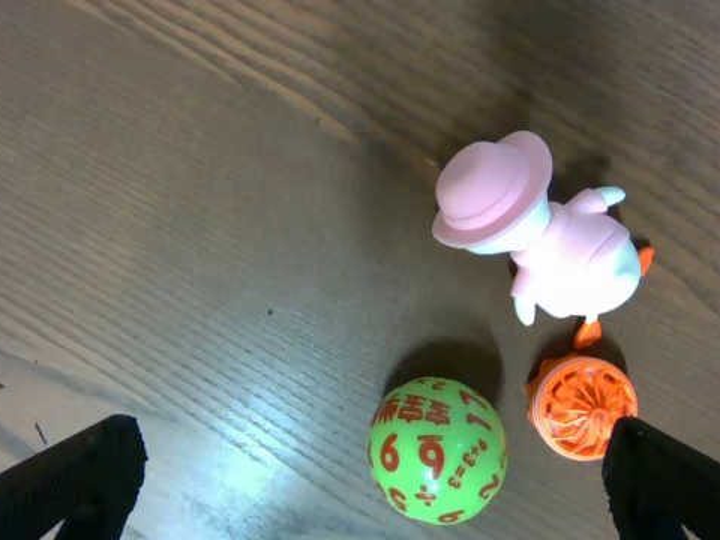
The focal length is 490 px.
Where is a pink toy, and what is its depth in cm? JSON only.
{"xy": [582, 267], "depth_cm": 22.2}
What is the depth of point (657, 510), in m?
0.080
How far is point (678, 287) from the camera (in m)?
0.265
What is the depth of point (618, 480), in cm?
9.2
